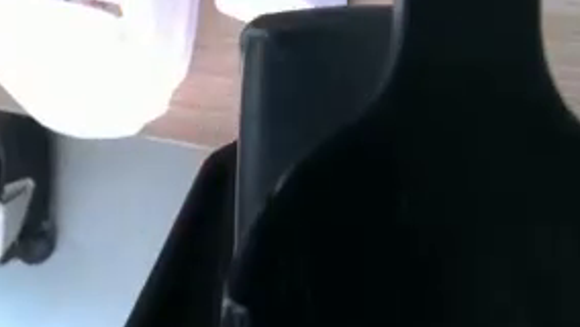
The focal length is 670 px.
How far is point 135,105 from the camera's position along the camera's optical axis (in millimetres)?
570

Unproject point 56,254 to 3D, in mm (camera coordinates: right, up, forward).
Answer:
(-765, -298, 2182)

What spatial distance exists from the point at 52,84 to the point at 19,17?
2.46 inches

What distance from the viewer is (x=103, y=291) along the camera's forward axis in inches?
78.39

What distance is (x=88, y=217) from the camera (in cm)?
206.0

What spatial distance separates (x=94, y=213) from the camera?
6.676ft

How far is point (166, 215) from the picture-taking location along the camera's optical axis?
70.84 inches

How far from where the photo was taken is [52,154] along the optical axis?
2.168 metres

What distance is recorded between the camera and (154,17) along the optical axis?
0.528 m

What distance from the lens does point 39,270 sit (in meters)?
2.250

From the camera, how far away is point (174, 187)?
1.791 metres

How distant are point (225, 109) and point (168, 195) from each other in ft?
4.107

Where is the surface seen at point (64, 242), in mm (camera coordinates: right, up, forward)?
(-725, -254, 2147)

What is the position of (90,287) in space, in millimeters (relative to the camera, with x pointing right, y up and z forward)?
(-609, -379, 2035)
